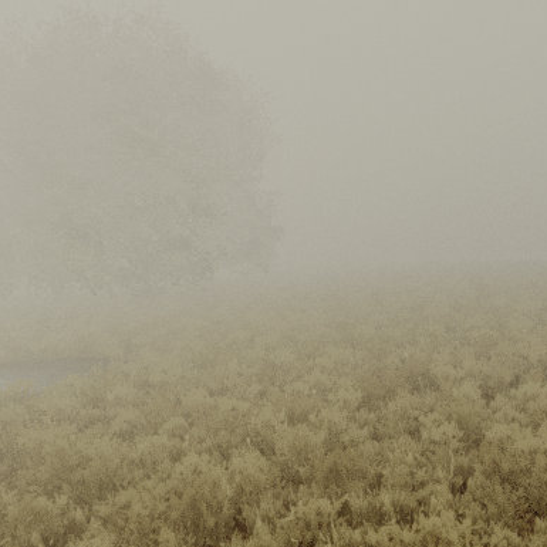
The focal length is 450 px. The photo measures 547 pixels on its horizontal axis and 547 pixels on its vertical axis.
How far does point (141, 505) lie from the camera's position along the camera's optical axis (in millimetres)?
5086

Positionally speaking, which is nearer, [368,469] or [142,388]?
[368,469]

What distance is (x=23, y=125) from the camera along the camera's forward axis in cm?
2777

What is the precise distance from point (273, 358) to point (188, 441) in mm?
4481

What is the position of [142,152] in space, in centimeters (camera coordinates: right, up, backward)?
(-680, 656, -2525)

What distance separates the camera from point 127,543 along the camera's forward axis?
518 cm

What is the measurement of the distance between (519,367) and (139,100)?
23486 millimetres

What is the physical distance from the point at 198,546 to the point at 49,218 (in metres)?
25.0

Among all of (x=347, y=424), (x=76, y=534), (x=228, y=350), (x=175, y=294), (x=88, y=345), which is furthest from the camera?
(x=175, y=294)

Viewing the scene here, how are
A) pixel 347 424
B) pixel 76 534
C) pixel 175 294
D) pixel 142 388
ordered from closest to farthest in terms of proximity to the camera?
pixel 76 534 < pixel 347 424 < pixel 142 388 < pixel 175 294

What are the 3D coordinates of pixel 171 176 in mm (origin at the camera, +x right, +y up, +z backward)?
(-5554, 5529, -26391)

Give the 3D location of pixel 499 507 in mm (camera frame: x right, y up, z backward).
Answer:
(2435, -2499, -4758)

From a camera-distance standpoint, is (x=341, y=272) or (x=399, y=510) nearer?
(x=399, y=510)

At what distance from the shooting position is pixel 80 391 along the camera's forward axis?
407 inches

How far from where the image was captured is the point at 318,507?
4991mm

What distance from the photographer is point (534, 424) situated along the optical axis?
6678 mm

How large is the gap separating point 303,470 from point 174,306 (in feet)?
61.8

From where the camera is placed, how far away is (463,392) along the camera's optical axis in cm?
754

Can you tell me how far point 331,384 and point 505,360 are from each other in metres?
3.72

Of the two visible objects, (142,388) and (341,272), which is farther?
(341,272)

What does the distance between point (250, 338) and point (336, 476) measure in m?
9.47
